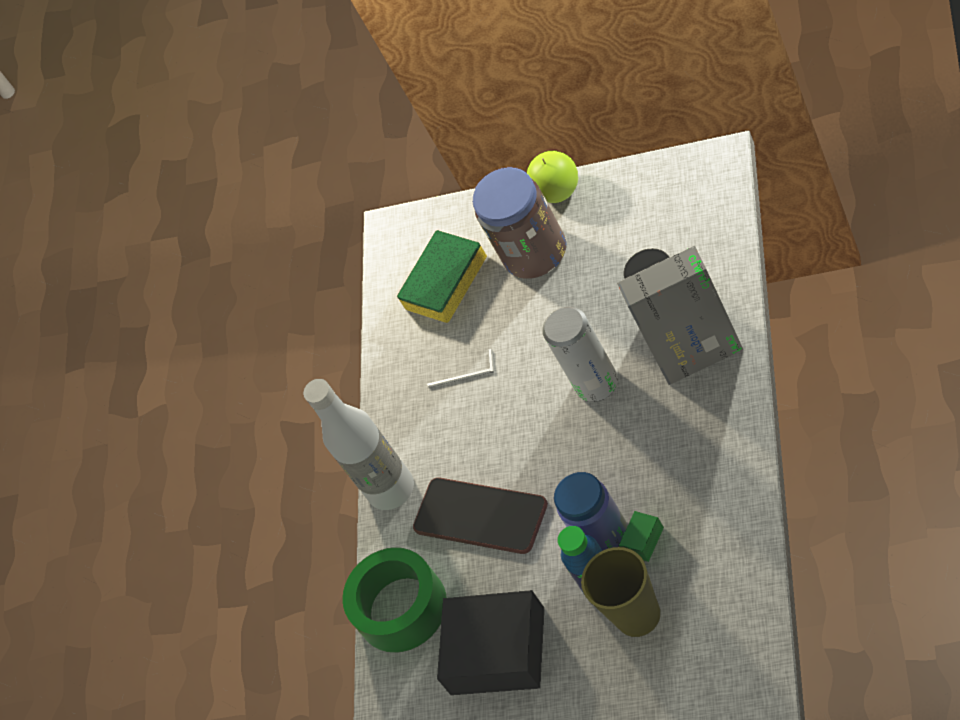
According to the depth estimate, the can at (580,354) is 271 centimeters from the camera.
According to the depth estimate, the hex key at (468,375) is 287 centimeters from the camera.
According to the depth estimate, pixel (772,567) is 261 centimeters from the camera.
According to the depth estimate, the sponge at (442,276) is 293 centimeters from the camera.
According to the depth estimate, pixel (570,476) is 264 centimeters from the camera.
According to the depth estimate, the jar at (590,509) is 261 centimeters from the camera.
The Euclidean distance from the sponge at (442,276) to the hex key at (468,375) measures 14 centimeters.
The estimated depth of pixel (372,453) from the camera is 272 centimeters.
